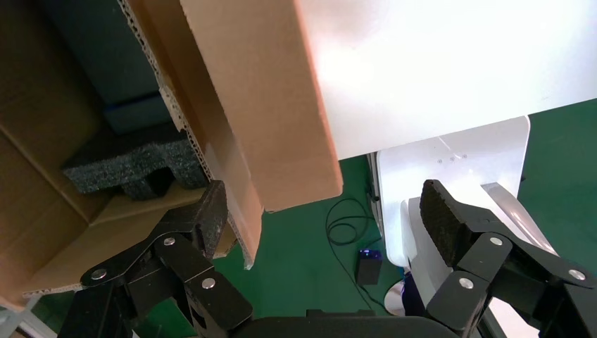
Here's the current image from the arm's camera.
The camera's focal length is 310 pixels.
Along the camera's viewing axis, the spot at pixel <96, 322> is 7.7 cm out.
Between the spot at pixel <437, 151> and the spot at pixel <72, 172>, the lens is nearest to the spot at pixel <72, 172>.
The distance between the lens and the spot at pixel <522, 69> is 38.5 cm.
distance from the spot at pixel <437, 151> to the spot at pixel <96, 322> is roughly 89.6 cm
